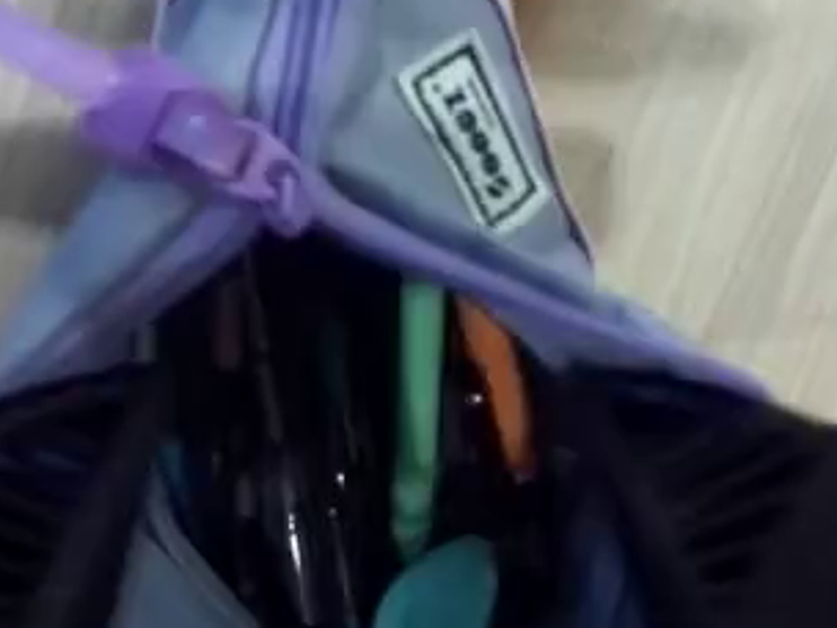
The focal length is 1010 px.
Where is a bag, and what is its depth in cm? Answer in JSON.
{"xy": [323, 117], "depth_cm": 16.8}
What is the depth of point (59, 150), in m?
0.242
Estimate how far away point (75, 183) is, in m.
0.244
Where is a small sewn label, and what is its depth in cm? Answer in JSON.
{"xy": [458, 103], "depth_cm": 19.3}
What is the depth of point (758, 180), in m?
0.265
